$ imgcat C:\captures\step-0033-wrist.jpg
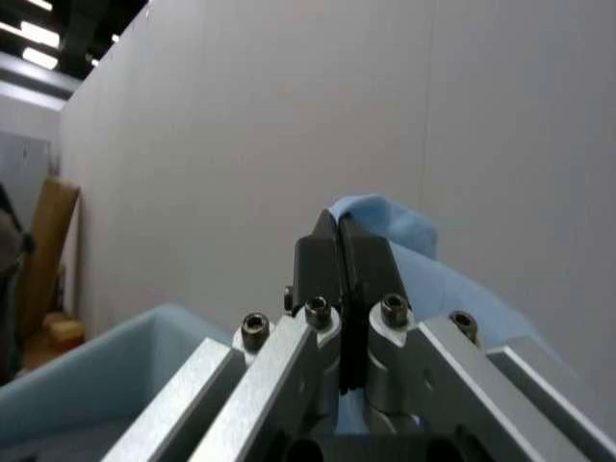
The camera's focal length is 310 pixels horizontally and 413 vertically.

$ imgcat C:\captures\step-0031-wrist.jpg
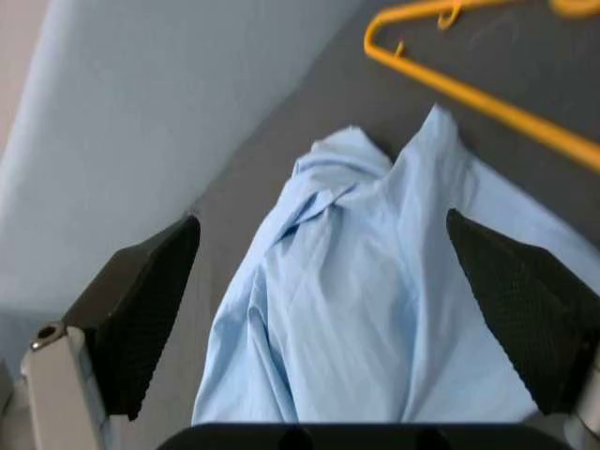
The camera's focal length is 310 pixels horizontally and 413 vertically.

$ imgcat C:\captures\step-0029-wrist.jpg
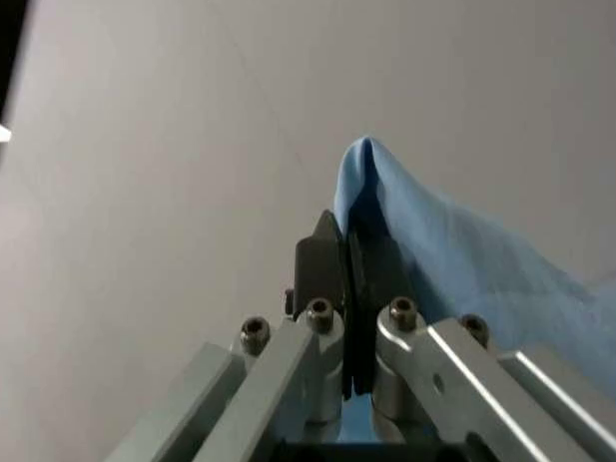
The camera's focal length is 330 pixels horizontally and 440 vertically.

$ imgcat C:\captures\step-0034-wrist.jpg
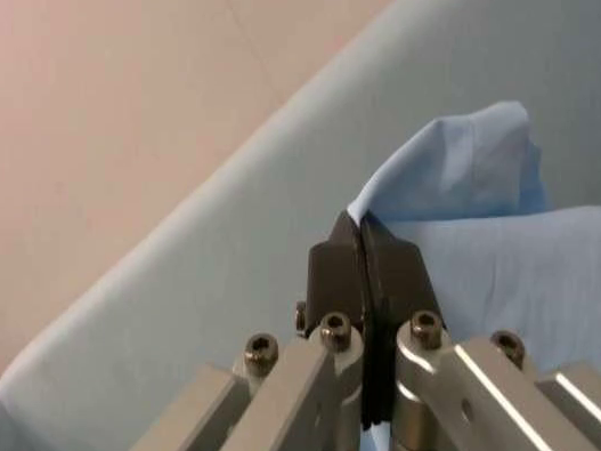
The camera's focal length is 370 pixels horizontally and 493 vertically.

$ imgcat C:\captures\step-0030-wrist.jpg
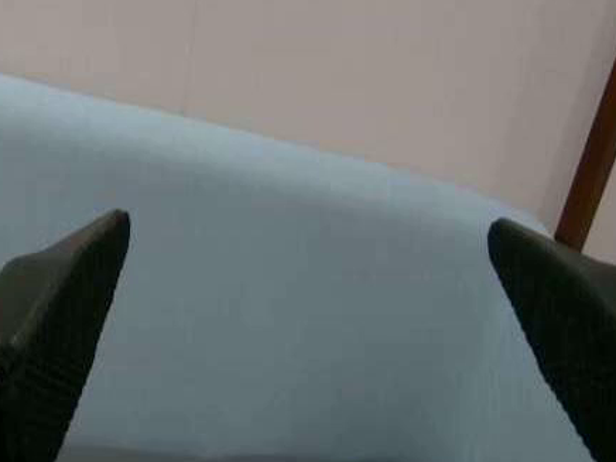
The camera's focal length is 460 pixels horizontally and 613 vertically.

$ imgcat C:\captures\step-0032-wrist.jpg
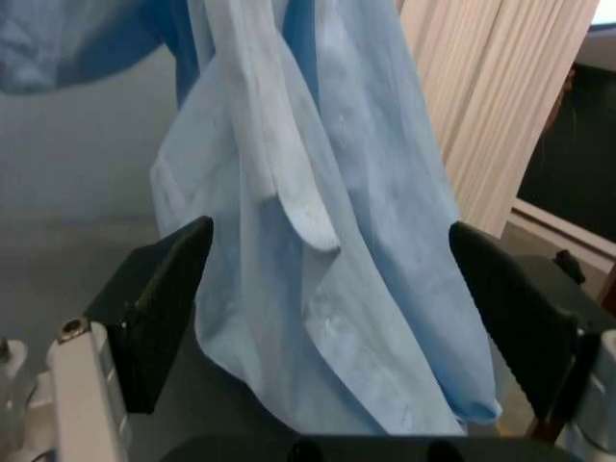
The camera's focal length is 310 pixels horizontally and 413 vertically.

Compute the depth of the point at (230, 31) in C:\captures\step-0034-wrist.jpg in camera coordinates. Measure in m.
0.649 m
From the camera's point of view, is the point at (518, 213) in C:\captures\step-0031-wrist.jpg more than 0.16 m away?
yes
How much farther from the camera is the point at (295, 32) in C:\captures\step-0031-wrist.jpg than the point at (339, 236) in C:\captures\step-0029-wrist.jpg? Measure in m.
0.378 m
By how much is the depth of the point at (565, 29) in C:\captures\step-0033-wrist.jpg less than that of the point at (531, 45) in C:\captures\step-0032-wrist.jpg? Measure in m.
0.519 m
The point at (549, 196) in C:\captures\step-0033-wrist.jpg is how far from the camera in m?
0.514 m
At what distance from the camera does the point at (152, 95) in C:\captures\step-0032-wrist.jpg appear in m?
0.531 m
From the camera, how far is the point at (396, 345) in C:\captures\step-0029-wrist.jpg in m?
0.089 m
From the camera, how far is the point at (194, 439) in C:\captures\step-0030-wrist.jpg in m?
0.688 m
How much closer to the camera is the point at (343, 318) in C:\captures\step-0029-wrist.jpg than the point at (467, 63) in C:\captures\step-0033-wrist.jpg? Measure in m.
0.501 m
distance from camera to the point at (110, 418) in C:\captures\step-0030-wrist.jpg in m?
0.643 m
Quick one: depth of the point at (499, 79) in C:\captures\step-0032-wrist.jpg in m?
1.040 m
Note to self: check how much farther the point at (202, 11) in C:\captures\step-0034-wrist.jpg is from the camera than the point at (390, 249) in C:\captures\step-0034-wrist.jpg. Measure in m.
0.524 m
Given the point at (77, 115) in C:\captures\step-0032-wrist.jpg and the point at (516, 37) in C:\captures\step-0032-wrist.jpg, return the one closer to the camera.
the point at (77, 115) in C:\captures\step-0032-wrist.jpg
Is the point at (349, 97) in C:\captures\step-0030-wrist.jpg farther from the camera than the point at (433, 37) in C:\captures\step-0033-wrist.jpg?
yes
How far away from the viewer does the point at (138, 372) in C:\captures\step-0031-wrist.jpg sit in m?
0.083 m
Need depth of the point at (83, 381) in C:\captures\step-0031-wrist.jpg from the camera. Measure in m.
0.065 m
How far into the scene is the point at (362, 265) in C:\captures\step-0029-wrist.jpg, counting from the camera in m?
0.115 m
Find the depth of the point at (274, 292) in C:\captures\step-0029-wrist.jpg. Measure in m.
0.894 m
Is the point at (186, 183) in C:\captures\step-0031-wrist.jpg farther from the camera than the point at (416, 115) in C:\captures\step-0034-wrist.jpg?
yes
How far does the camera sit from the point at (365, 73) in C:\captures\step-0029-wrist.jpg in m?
0.676 m
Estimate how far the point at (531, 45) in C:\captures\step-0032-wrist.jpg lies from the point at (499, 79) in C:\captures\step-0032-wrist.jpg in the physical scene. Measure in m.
0.124 m
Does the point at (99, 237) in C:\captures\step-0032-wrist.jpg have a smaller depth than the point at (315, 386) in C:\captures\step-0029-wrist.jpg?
no
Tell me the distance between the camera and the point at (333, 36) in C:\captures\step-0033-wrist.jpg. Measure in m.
0.807 m
